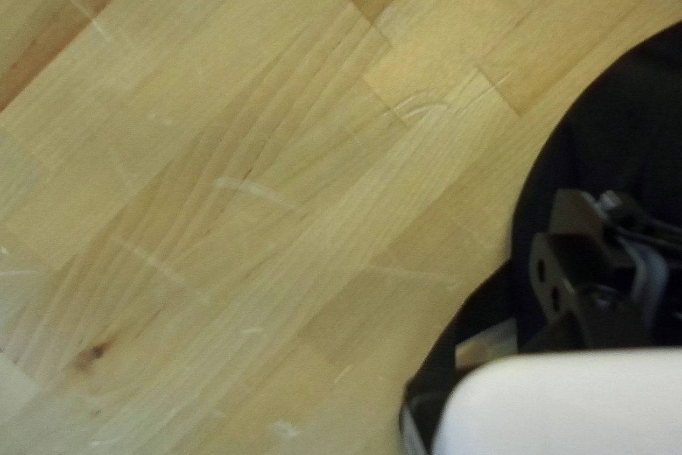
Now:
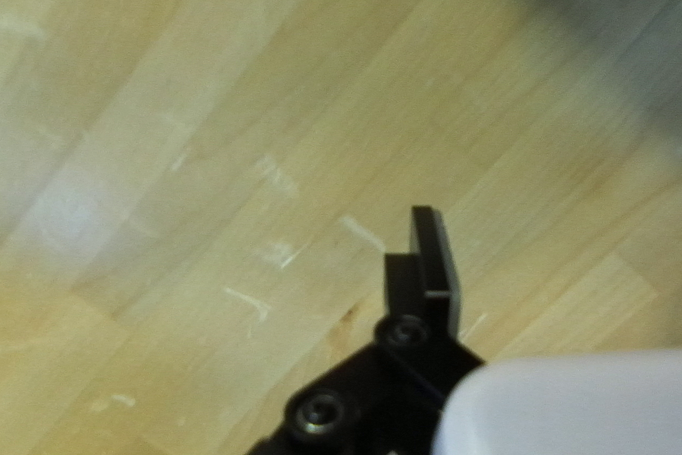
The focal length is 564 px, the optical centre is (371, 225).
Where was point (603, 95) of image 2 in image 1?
out of view
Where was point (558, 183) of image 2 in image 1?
out of view
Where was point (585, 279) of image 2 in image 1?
out of view
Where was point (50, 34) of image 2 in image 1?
out of view
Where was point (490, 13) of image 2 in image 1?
out of view
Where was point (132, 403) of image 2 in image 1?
out of view
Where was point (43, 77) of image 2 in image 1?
out of view
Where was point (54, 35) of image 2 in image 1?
out of view
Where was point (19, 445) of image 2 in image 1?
out of view
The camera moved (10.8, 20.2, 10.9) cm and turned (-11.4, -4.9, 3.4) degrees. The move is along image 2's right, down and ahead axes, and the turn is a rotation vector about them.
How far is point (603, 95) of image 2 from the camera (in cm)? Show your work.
Same point in image 1: out of view, so can't triangulate
Estimated depth ~ 18.5 cm
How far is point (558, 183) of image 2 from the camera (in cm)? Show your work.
Same point in image 1: out of view, so can't triangulate
Estimated depth ~ 19.5 cm
